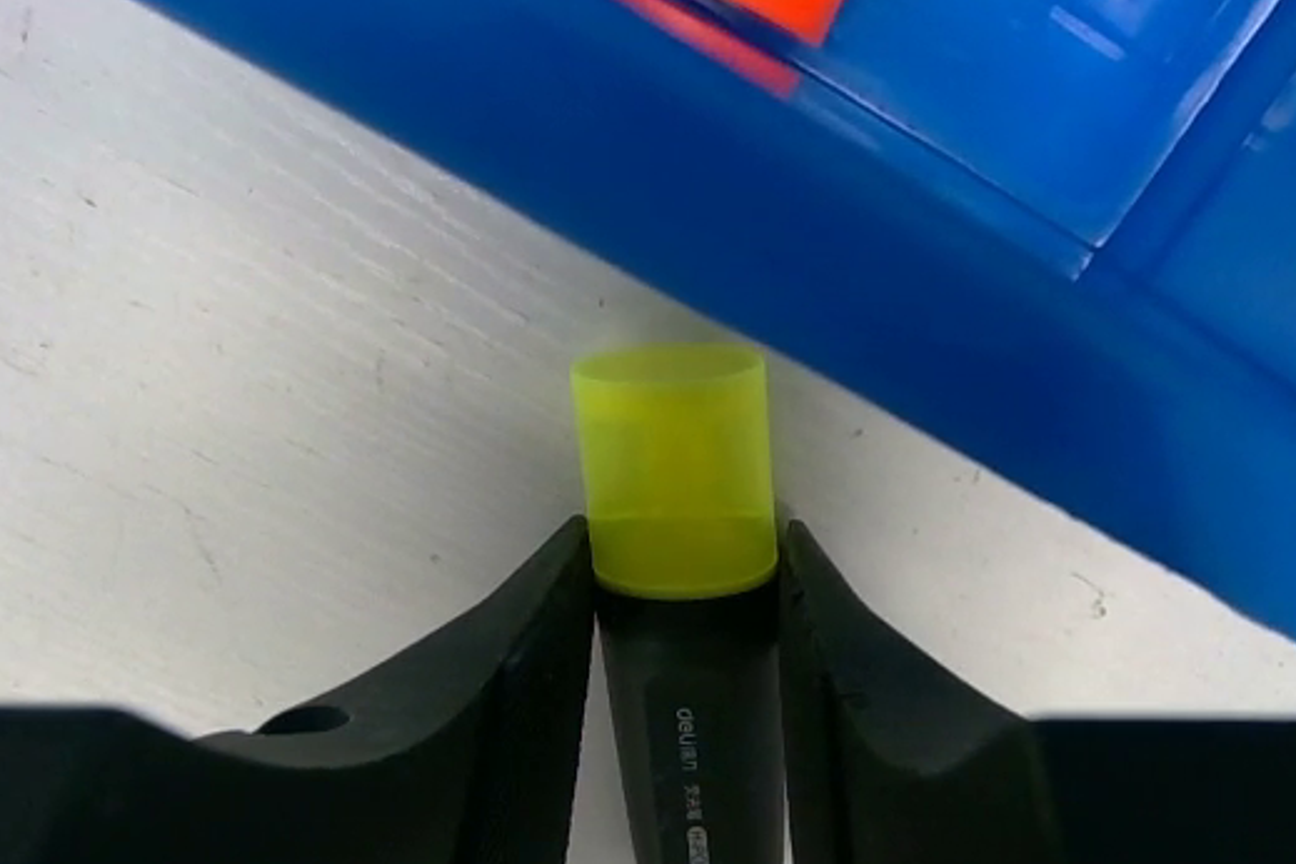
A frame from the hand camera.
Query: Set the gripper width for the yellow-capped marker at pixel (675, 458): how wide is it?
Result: 25 millimeters
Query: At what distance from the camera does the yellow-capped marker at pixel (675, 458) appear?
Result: 129 millimeters
